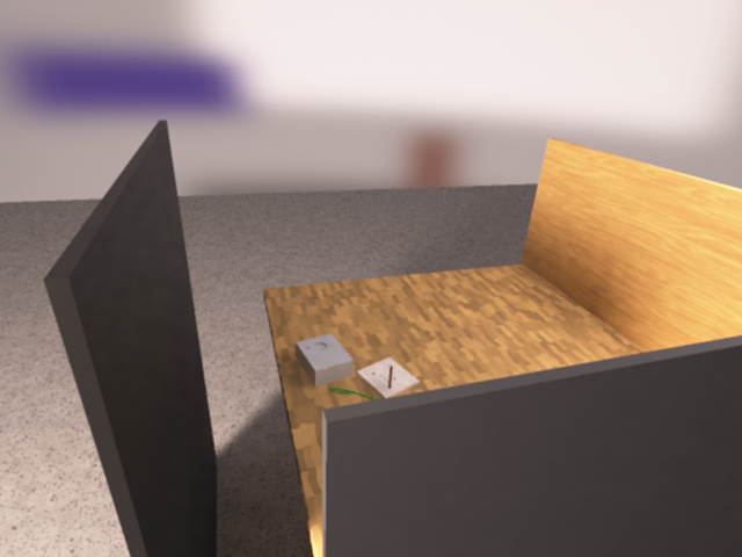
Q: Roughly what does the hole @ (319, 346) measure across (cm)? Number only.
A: 4.1
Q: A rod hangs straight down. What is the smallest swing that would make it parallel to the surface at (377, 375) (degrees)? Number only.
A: 89
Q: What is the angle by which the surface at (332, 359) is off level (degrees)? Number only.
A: 1
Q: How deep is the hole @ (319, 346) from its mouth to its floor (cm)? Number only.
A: 0.7
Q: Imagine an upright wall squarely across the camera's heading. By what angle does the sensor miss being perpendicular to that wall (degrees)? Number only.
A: 63
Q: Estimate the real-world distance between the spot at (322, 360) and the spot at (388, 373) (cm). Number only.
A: 18.2
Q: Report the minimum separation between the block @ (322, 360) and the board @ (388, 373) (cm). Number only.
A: 1.2
